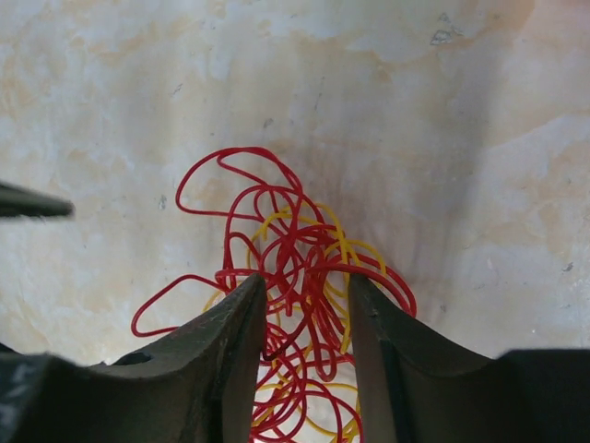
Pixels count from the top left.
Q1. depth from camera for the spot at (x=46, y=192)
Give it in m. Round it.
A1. I'd estimate 0.29 meters.

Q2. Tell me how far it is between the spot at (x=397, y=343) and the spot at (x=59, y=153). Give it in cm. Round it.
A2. I get 28 centimeters.

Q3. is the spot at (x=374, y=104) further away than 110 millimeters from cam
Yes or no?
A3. yes

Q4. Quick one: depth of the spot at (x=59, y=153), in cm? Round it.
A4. Somewhere near 28 centimeters.

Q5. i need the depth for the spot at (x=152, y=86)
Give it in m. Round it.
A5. Looks like 0.23 meters.

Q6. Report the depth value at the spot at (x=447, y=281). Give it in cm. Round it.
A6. The depth is 17 centimeters.

